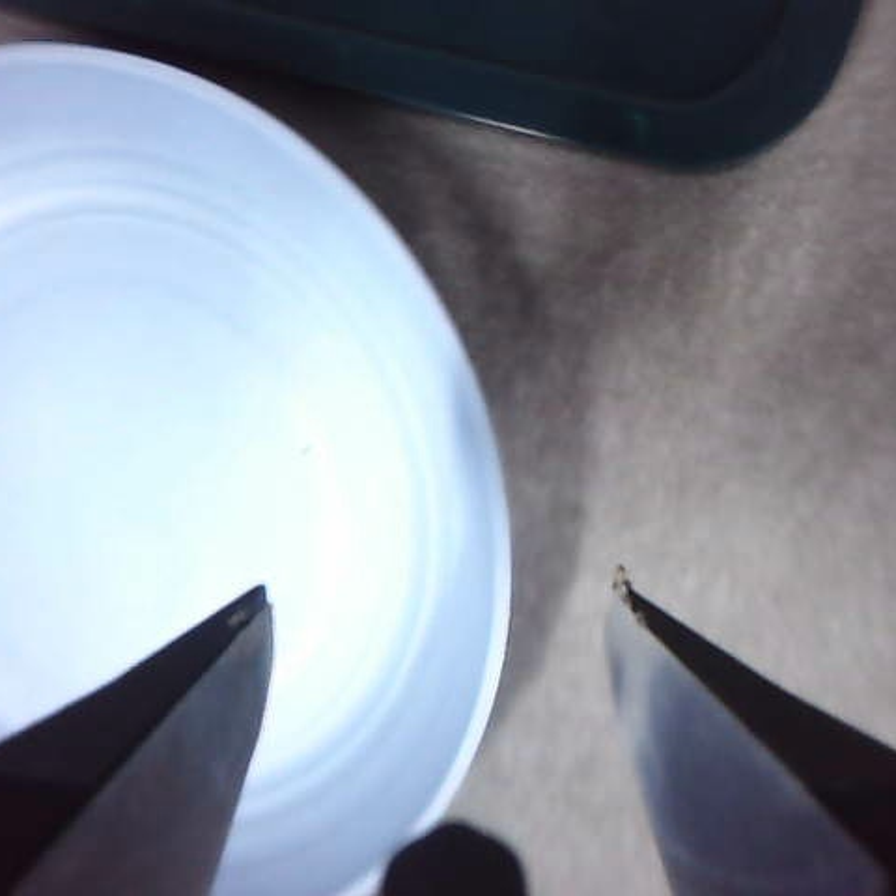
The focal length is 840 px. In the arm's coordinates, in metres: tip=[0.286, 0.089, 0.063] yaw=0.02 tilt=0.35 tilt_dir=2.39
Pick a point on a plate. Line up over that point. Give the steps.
Plate: at (150, 374)
Going straight down, the gripper lands at: (494, 541)
Gap right in the image ≈ -0.083 m
Gap up in the image ≈ 0.033 m
Image right, in the arm's axes = (cos(yaw), sin(yaw)) = (cos(0.02), sin(0.02)) = (1.000, 0.020)
Image up, in the arm's axes = (-sin(yaw), cos(yaw)) = (-0.020, 1.000)
Move = gap right × image right + gap up × image up = -0.083 × (1.000, 0.020) + 0.033 × (-0.020, 1.000) = (-0.084, 0.031) m
Target = tip + move = (0.286, 0.089) + (-0.084, 0.031) = (0.202, 0.120) m
Distance to move = √((-0.084)² + 0.031²) = 0.090 m
Lined up already (within 0.02 m)? 0.090 ≥ 0.02, so no
